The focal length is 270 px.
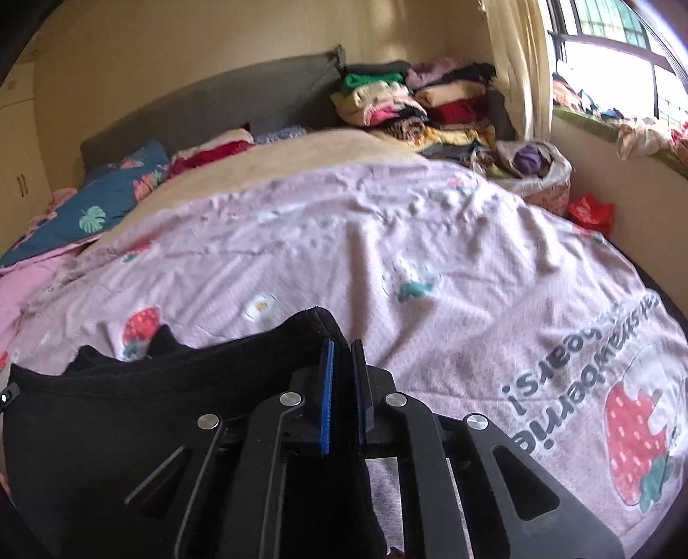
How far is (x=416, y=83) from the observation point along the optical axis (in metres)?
1.148

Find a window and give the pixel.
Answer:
(624,55)

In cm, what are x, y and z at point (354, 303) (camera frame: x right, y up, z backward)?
(0.8, -1.9, -21.5)

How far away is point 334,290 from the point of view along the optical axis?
234 mm

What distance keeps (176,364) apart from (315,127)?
5.808 feet

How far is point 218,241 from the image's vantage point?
35.7cm

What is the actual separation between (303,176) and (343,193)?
101mm

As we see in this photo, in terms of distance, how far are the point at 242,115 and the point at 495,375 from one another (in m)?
1.888

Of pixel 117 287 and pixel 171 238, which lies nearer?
pixel 117 287

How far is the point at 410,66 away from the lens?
115.9 cm

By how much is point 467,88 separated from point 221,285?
168.9cm

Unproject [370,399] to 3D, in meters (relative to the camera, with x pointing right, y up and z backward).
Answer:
(0.008, -0.038, -0.077)

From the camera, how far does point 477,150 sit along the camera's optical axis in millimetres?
1184

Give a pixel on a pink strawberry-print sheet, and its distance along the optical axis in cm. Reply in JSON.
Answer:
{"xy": [431, 258], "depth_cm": 25.6}

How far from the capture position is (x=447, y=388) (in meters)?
0.144

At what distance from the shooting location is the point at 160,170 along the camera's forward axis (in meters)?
1.051

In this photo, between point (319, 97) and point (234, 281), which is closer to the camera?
point (234, 281)

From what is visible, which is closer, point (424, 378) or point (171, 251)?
point (424, 378)

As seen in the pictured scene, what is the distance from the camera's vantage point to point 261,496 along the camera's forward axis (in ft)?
0.127
